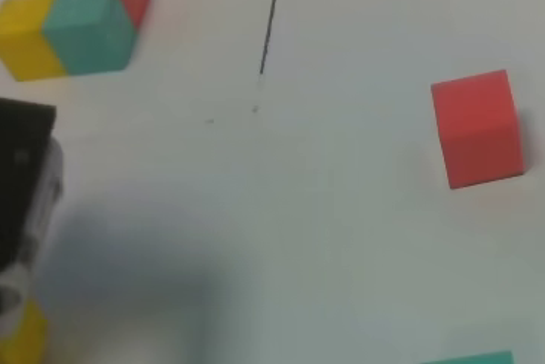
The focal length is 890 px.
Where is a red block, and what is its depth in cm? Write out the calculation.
Location: (478, 131)
Opposite edges: (468, 78), (489, 180)
Apparent span = √((489 − 468)² + (180 − 78)²) = 104 px
Physical span ≈ 5.4 cm
Distance from the camera = focal length × physical span / apparent span = 890 × 5.4 / 104 = 46.2 cm
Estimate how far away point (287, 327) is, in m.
0.436
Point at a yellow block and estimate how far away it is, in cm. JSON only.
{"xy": [17, 39], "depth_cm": 57.5}
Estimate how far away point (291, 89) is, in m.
0.550
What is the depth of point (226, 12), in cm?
61.4
